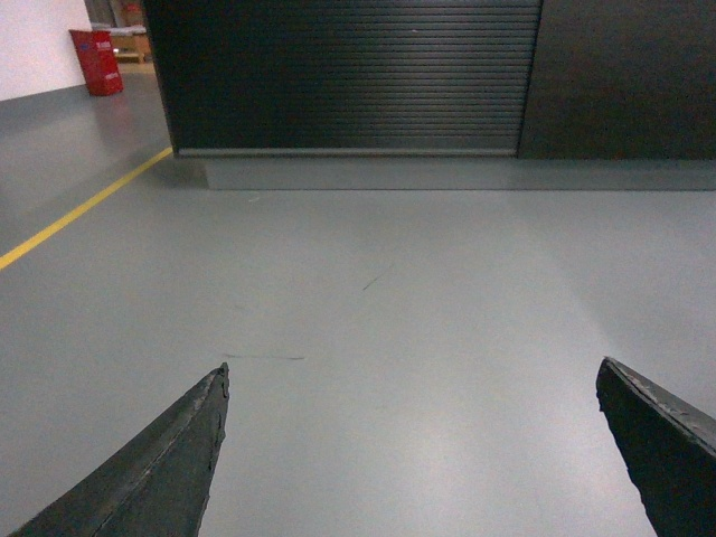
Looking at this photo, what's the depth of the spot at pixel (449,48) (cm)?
155.4 cm
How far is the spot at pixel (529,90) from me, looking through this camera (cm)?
160.2 cm
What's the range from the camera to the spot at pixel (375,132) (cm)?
171.1 cm
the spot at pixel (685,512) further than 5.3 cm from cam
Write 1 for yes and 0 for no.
1
